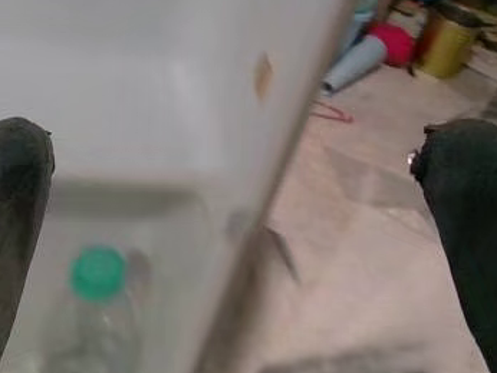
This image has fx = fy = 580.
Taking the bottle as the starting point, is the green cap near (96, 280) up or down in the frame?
Up.
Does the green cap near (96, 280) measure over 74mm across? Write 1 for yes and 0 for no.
0
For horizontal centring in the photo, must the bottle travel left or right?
Right.
